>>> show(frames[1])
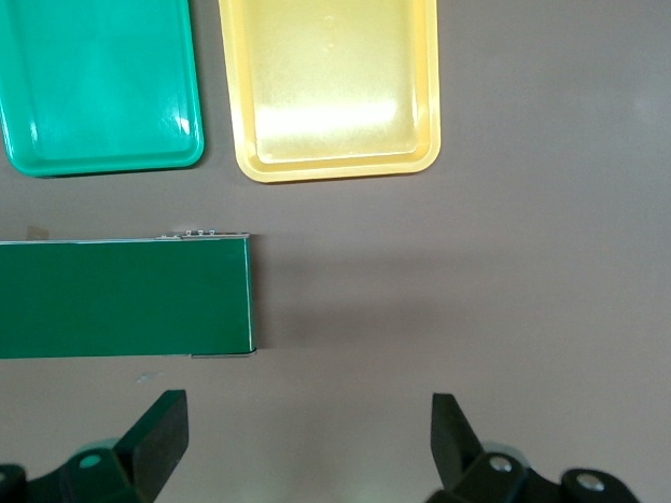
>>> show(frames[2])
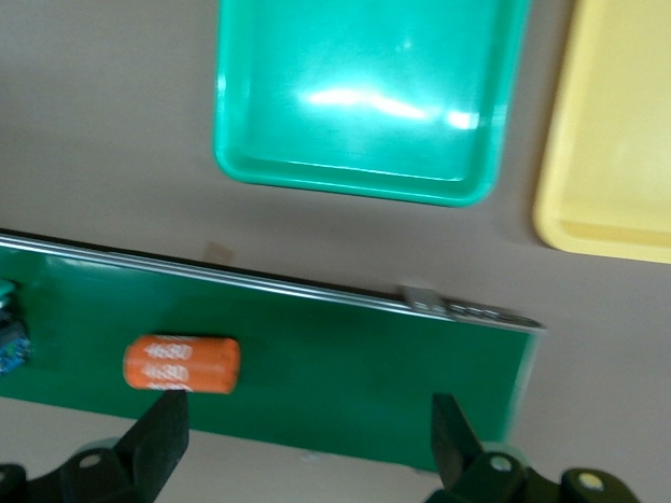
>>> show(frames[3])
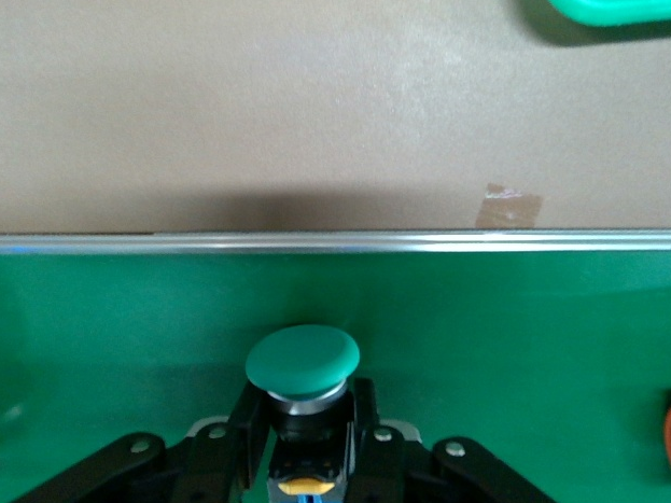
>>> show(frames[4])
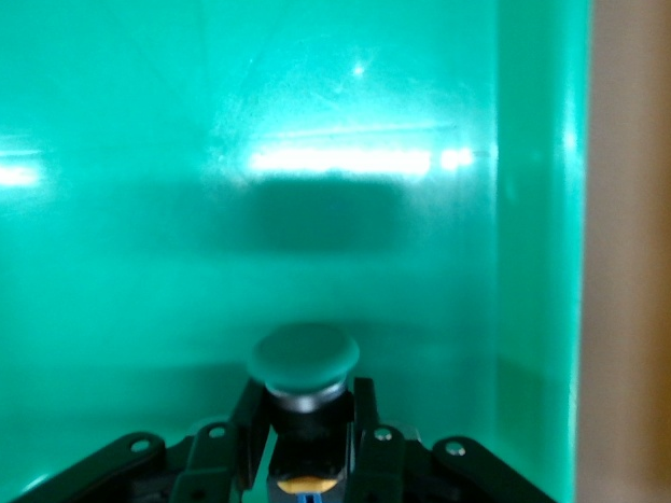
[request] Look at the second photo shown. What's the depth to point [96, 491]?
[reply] Around 9.5 centimetres.
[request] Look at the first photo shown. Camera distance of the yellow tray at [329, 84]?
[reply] It's about 54.7 centimetres away.
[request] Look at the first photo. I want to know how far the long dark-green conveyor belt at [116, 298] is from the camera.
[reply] Somewhere near 52.5 centimetres.
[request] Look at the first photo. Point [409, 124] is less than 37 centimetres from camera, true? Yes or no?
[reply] No.
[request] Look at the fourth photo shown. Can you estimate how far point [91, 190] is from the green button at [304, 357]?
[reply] I'd say 10.4 centimetres.
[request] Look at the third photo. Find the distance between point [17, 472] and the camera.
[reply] That's 18.8 centimetres.
